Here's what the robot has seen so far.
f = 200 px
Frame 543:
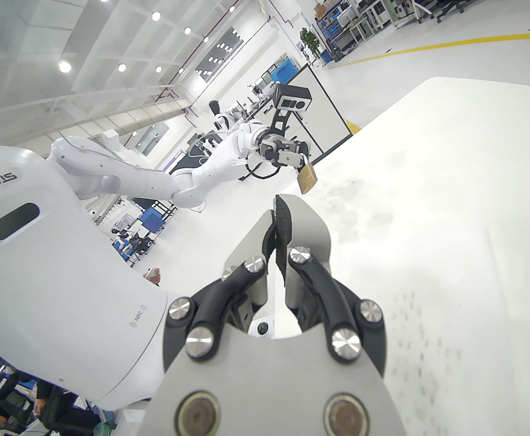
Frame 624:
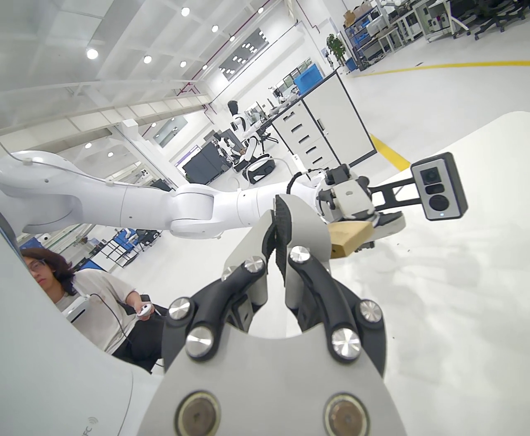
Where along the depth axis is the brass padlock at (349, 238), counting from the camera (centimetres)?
Approximately 11.0 cm.
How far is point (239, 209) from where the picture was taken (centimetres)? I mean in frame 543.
Approximately 332.7 cm.
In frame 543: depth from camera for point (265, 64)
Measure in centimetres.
Approximately 557.7 cm.
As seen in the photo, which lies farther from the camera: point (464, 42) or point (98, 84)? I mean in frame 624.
Point (98, 84).
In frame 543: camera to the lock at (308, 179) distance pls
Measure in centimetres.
Approximately 31.5 cm.
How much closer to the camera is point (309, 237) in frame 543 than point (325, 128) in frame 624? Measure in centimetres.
184.8 cm.
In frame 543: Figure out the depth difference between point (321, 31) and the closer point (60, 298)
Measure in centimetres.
Approximately 434.2 cm.
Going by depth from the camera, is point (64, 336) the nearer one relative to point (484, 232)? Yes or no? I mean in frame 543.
No.
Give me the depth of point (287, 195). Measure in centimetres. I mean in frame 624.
Approximately 12.6 cm.
